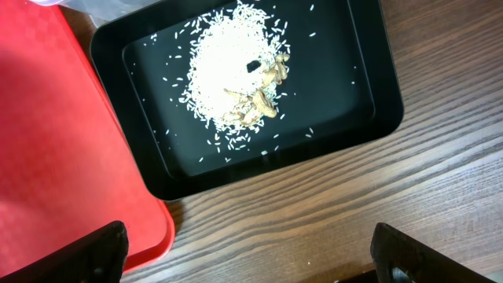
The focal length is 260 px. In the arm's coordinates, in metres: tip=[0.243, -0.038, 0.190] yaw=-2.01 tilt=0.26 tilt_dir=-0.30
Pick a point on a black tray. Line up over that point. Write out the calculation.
Black tray: at (351, 112)
Where the gripper would land: (256, 141)
Offset right in the picture ~ 0.104 m
Offset up in the picture ~ 0.033 m
Picture right, in the arm's axes = (cos(yaw), sin(yaw)) = (cos(-2.01), sin(-2.01)) = (-0.425, -0.905)
Picture up, in the arm's axes = (-sin(yaw), cos(yaw)) = (0.905, -0.425)
Move = offset right * picture right + offset up * picture up = 0.104 * (-0.425, -0.905) + 0.033 * (0.905, -0.425) = (-0.014, -0.108) m
Goal = tip + move = (0.243, -0.038) + (-0.014, -0.108) = (0.229, -0.146) m
Length of the move = sqrt((-0.014)**2 + (-0.108)**2) = 0.109 m
Lined up before the move (within 0.02 m)? 0.109 >= 0.02, so no
